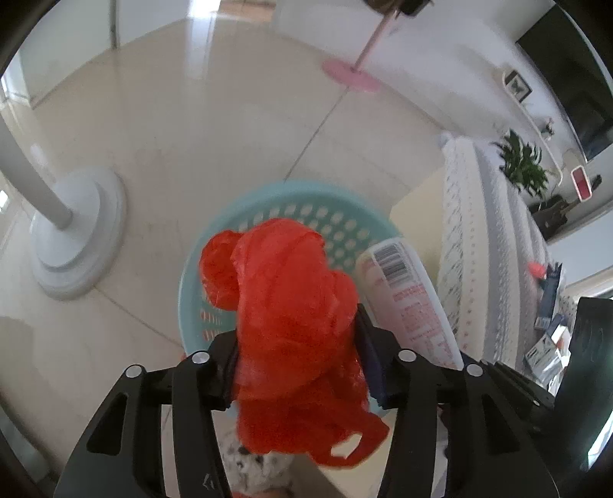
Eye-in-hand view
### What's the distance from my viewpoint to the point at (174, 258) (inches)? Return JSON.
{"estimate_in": 18.7}

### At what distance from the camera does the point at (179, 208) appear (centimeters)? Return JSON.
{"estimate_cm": 51.7}

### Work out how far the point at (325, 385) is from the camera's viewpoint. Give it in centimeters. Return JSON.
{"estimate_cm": 8.6}

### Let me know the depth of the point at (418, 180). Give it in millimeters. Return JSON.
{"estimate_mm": 881}

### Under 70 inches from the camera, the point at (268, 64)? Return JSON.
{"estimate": true}

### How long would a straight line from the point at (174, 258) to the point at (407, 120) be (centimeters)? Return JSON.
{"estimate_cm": 128.5}

